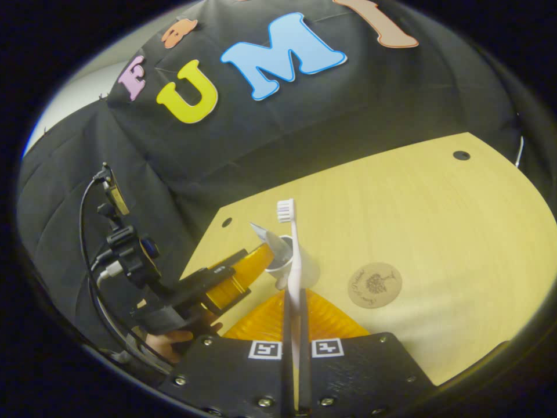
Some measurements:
(1) Find the depth of the spot at pixel (359, 337).
A: 11.9 centimetres
B: 3.2 centimetres
C: 22.9 centimetres
D: 6.2 centimetres
Solution: D
(2) The spot at pixel (366, 220) is how far from the camera?
A: 17.6 centimetres
B: 3.7 centimetres
C: 8.0 centimetres
D: 38.6 centimetres
Solution: D
(3) What distance separates the spot at pixel (275, 135) from the camera?
A: 61.3 centimetres
B: 42.3 centimetres
Solution: A
(4) please estimate depth for the spot at pixel (392, 204)
A: 166.8 centimetres
B: 79.4 centimetres
C: 37.8 centimetres
D: 18.0 centimetres
Solution: C
(5) Farther one, the spot at pixel (208, 167) or the spot at pixel (337, 349)?
A: the spot at pixel (337, 349)
B: the spot at pixel (208, 167)
Solution: B
(6) If I'm looking through this camera, how far away is the spot at pixel (253, 318)?
A: 9.8 centimetres
B: 16.0 centimetres
Solution: A
(7) Find the real distance, not the image one, between the spot at pixel (208, 167) and the spot at pixel (366, 220).
A: 117.9 centimetres
B: 71.3 centimetres
C: 194.7 centimetres
D: 43.2 centimetres
Solution: B
